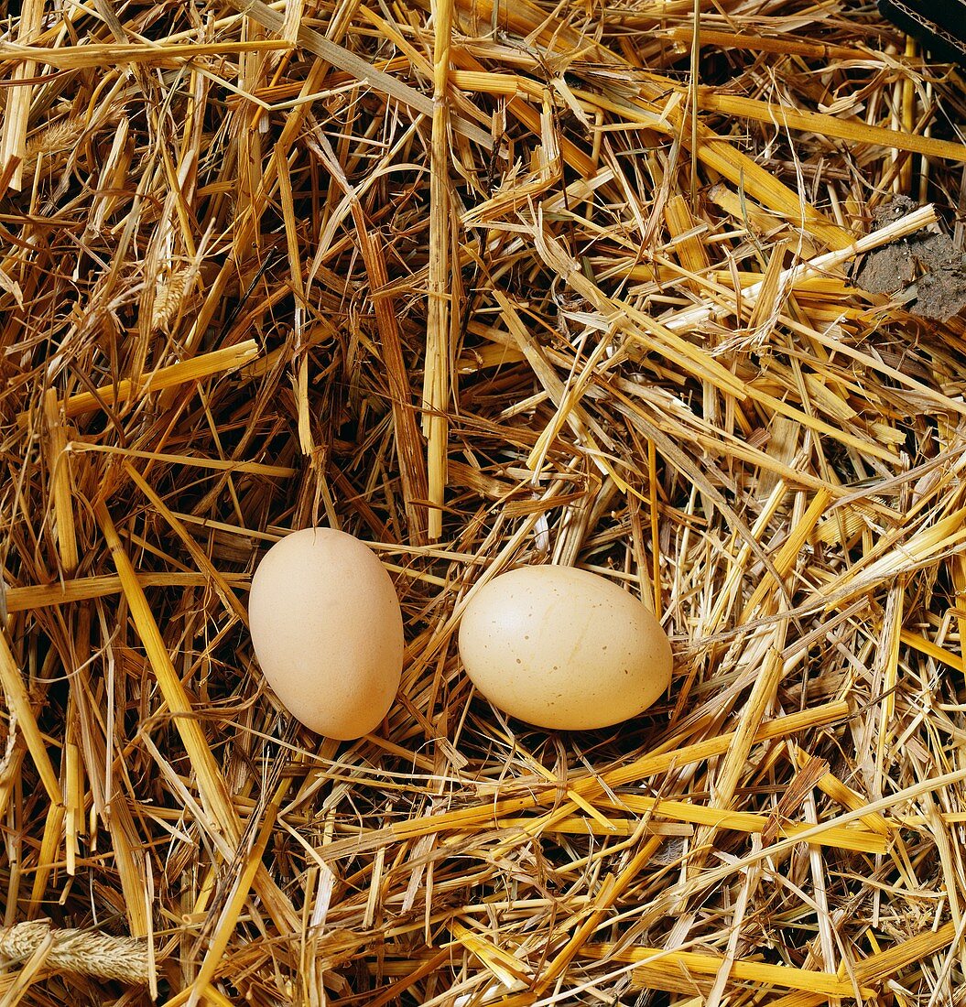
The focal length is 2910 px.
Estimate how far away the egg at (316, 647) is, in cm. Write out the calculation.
Endpoints: (328, 528), (328, 739)
True size ≈ 5.5 cm
Size in the image = 739 - 528 = 211 px
Depth = focal length × true size / size in the image = 2910 × 5.5 / 211 = 75.9 cm
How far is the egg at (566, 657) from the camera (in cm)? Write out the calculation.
Endpoints: (458, 648), (671, 648)
True size ≈ 5.5 cm
Size in the image = 671 - 458 = 213 px
Depth = focal length × true size / size in the image = 2910 × 5.5 / 213 = 75.1 cm
